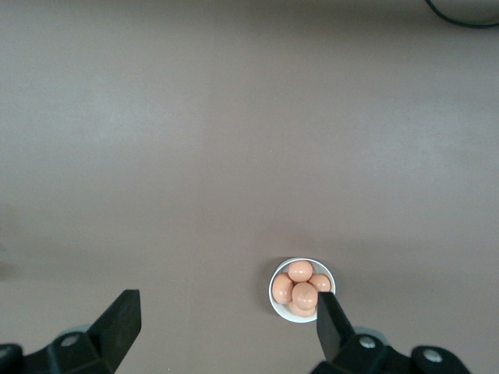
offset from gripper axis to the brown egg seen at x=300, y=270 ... Right: 10.0 cm / down: 12.5 cm.
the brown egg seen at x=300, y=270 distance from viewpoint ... 52.5 cm.
